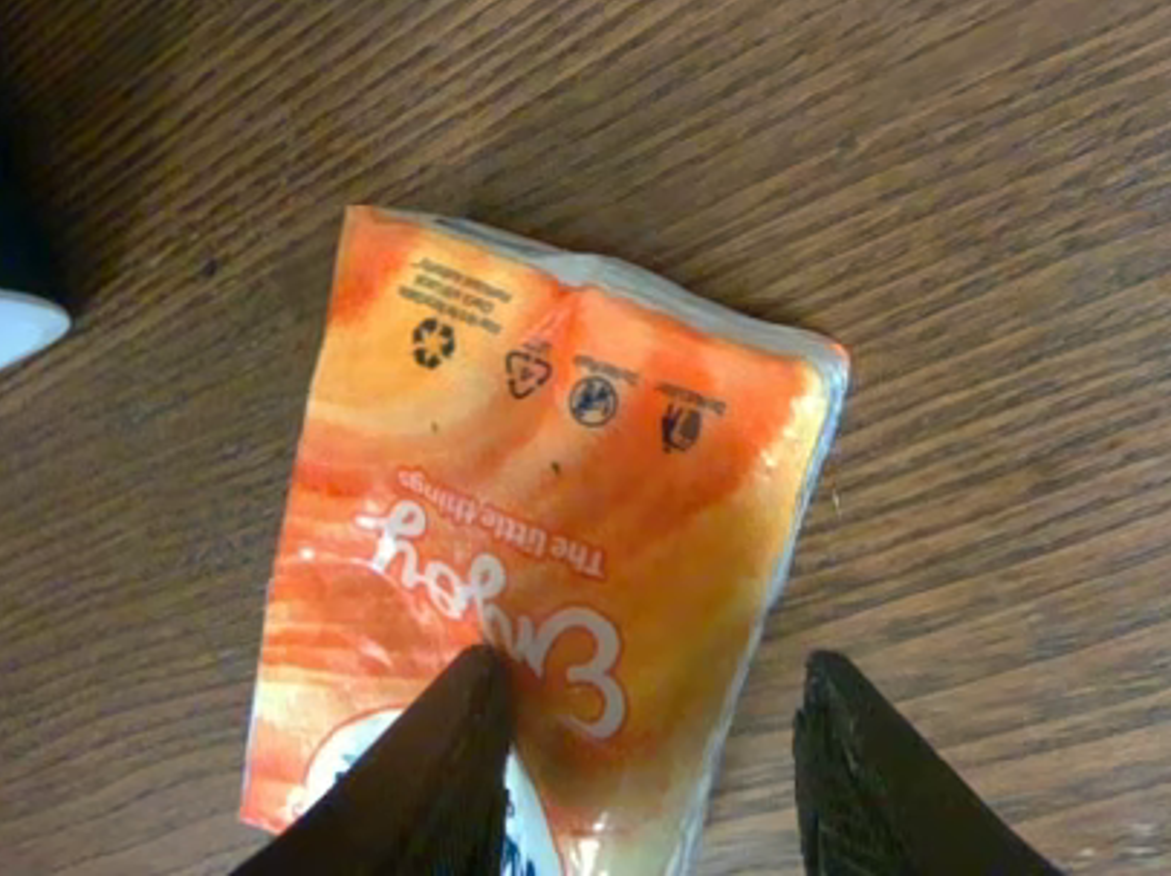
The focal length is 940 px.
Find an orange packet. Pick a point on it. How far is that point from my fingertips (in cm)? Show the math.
Where the fingertips would meet: pixel (646, 697), depth ~ 9.5 cm
Orange packet: pixel (571, 426), depth ~ 9.8 cm
Ahead = object depth - fingertip depth = 9.8 - 9.5 = 0.3 cm
Right of the fingertips ~ -0.8 cm
Down from the fingertips ~ -2.7 cm
Total distance = sqrt(ahead**2 + right**2 + down**2) = sqrt(0.3**2 + (-0.8)**2 + (-2.7)**2) = 2.8 cm
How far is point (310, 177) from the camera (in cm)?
12.6
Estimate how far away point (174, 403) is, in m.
0.141
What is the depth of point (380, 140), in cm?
12.2
